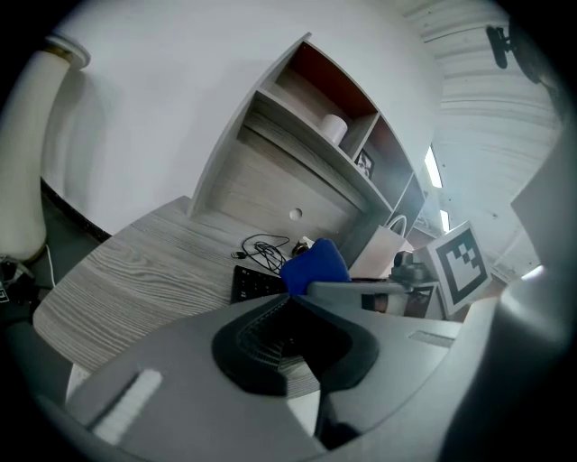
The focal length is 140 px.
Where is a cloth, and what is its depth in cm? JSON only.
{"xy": [315, 264], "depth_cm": 16.8}
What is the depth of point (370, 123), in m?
0.321
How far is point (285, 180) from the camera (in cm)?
45.5
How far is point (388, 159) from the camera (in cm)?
49.4
